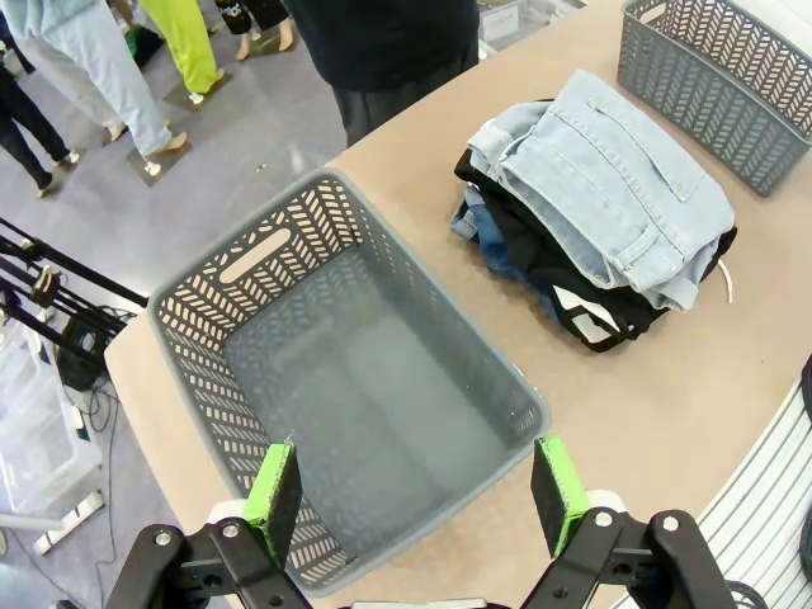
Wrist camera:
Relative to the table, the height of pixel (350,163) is 0 millimetres.
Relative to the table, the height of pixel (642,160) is 121 millimetres.
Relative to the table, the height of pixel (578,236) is 101 millimetres.
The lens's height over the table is 442 millimetres.
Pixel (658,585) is 336 millimetres above the table.
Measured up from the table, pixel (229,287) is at 69 millimetres.
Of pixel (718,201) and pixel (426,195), pixel (718,201) is higher.
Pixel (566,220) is 107 millimetres above the table.
